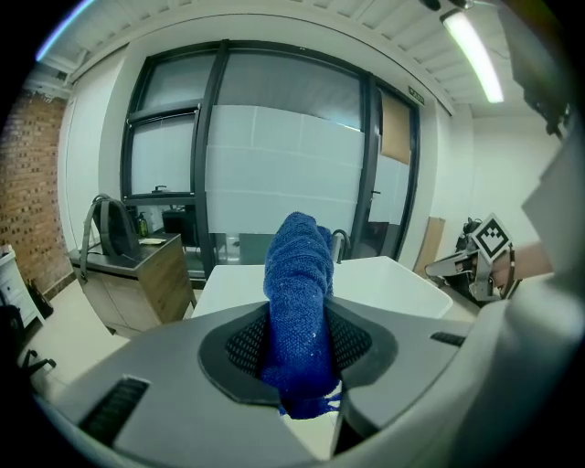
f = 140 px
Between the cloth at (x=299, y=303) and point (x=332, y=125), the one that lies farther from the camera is point (x=332, y=125).
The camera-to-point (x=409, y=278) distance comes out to 854 millimeters.
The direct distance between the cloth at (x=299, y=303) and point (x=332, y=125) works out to 1546 millimeters.
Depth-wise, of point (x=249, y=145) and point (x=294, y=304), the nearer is point (x=294, y=304).
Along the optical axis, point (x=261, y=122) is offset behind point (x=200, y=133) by 140 millimeters.
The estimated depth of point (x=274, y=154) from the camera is 1118 millimeters.
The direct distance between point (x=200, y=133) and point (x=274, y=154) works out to 658 millimeters.
